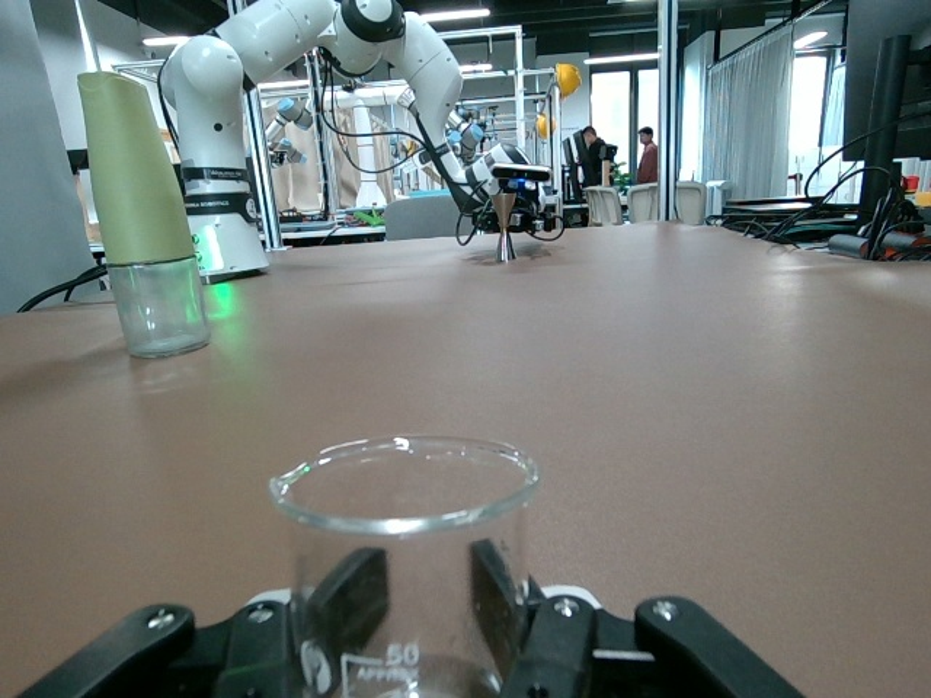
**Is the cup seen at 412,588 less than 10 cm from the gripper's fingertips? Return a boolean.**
True

